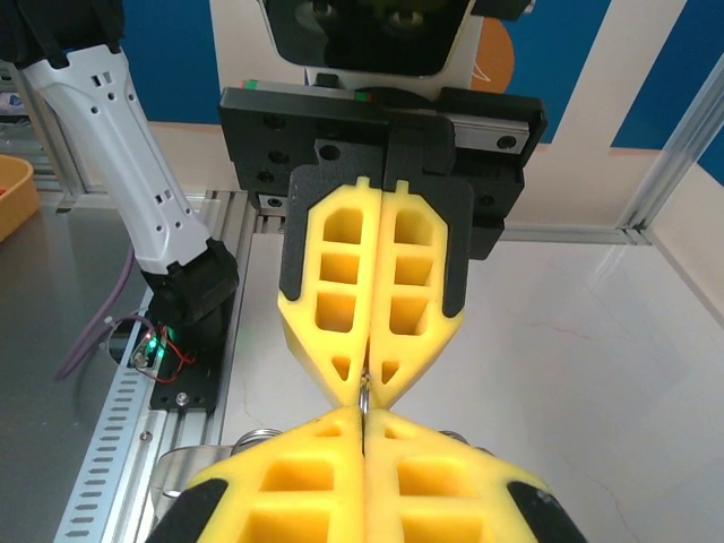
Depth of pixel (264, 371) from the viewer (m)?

0.529 m

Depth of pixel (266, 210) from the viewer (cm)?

75.2 cm

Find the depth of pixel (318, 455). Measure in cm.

7.1 cm

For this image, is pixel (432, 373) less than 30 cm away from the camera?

no

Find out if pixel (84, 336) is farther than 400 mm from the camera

yes

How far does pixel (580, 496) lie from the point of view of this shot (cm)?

45.9 cm

